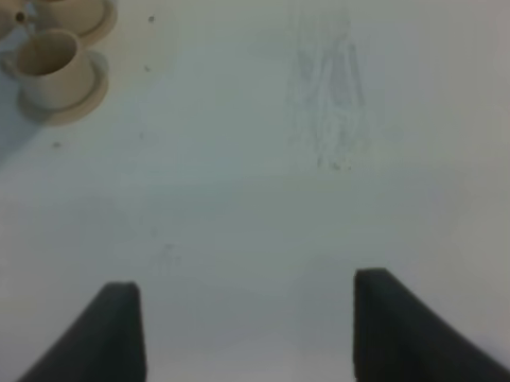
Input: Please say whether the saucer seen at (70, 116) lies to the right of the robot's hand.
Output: No.
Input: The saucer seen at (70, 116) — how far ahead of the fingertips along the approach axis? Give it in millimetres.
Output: 394 millimeters.
